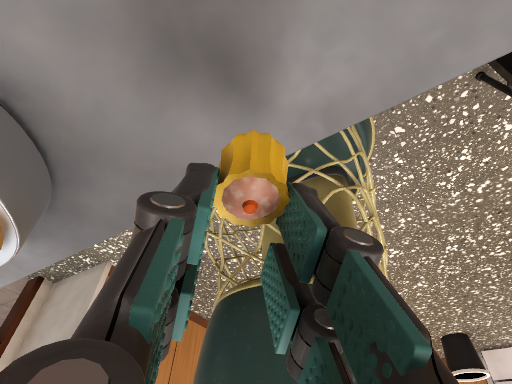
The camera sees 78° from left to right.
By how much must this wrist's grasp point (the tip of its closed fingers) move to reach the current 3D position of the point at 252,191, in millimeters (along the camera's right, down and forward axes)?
(4, -22, -4)

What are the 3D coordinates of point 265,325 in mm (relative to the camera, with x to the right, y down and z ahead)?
(14, 203, 483)

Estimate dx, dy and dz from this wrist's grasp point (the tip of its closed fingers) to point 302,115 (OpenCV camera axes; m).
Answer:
(0.034, -0.068, 0.067)

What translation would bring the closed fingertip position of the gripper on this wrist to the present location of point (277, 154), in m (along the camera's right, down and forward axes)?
(0.014, -0.037, 0.007)

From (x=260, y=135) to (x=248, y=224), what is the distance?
0.040 meters

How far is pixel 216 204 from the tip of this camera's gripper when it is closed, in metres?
0.021

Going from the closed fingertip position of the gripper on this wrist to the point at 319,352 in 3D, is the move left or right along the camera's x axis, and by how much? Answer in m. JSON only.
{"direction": "right", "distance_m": 0.023}

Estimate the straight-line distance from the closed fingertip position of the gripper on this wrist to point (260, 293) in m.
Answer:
0.434

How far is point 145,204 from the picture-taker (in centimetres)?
8.0

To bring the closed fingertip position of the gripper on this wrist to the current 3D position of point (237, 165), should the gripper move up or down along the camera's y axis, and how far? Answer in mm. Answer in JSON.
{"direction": "up", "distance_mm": 32}

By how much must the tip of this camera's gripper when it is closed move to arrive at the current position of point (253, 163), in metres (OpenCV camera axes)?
(0.004, -0.032, -0.005)

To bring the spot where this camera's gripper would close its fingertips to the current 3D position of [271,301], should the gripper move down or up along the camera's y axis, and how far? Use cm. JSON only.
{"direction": "down", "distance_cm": 2.2}

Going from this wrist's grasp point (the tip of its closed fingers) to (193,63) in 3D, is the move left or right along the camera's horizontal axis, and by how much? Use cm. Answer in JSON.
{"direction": "left", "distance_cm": 2.9}

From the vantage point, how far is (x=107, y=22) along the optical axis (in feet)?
0.526

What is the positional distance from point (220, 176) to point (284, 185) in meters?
0.026

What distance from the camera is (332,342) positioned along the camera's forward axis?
95mm

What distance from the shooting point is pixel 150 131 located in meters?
0.207

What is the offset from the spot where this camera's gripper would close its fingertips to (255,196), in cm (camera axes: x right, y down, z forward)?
(0.5, -2.0, -0.2)

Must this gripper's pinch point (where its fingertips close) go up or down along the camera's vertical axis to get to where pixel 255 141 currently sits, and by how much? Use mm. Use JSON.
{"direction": "up", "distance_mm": 42}

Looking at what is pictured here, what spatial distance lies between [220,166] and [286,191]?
0.034 m
